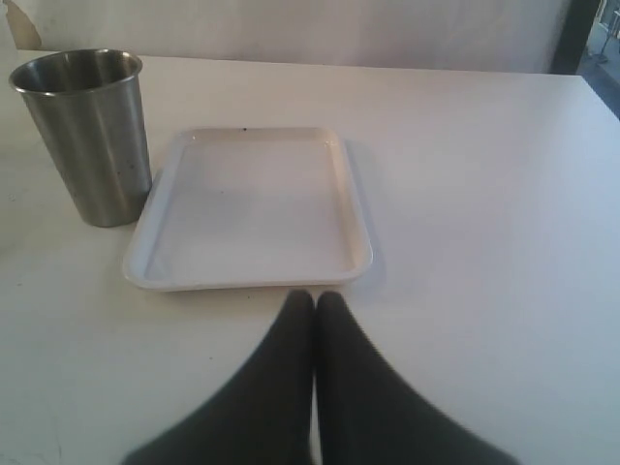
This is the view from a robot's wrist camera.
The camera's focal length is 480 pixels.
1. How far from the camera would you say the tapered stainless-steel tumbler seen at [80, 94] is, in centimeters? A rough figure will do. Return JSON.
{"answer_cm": 31}
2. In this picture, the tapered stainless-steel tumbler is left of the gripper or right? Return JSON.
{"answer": "left"}
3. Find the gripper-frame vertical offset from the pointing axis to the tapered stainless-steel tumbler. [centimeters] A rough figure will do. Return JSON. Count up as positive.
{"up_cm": 4}
